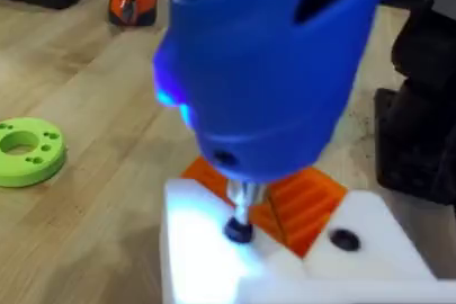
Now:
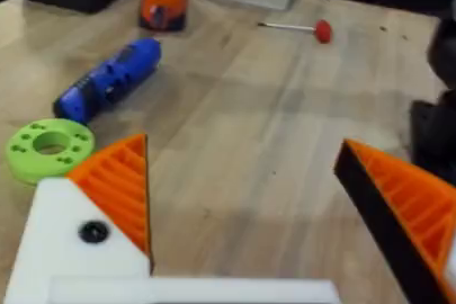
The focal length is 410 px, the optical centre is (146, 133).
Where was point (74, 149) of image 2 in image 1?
[43, 148]
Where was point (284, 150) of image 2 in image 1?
hidden
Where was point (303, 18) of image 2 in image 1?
hidden
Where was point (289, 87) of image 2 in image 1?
hidden
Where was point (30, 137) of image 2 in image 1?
out of view
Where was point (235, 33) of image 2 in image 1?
hidden
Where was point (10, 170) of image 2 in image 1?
out of view
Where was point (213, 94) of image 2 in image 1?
hidden
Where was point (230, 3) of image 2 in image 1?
out of view
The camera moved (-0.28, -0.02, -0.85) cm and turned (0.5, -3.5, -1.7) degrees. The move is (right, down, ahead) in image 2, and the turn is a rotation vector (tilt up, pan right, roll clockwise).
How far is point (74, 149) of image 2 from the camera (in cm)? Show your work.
In image 1: (43, 148)
Lens distortion: small
Without the rotation = (43, 148) rotated by (-0.5, 3.5, 1.7) degrees = (69, 149)
Shift in x = 69 - 74 = -5 px, too small to triangulate
Depth ≈ 41.7 cm
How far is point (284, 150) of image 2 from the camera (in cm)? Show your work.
In image 1: hidden, so can't triangulate
Depth ≈ 46.0 cm
